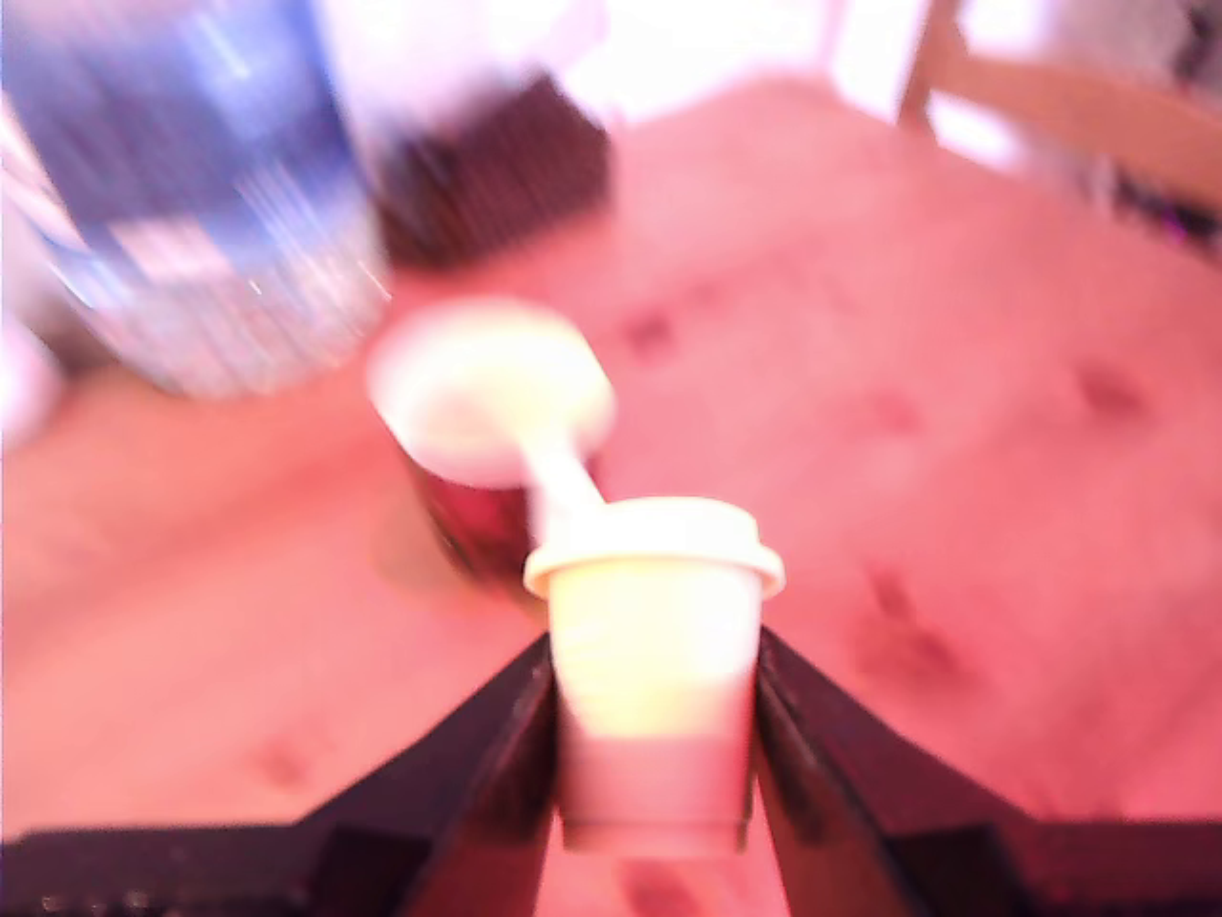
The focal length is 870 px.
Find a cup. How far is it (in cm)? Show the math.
Pixel: (655, 583)
Endpoints: (653, 497), (653, 854)
Span in the image = 854 − 497 = 357 px
Physical span ≈ 4.2 cm
Depth = focal length × physical span ÷ span in the image = 870 × 4.2 ÷ 357 = 10.2 cm
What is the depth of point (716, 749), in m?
0.105
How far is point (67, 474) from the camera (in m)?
0.436
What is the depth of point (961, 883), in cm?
6.2
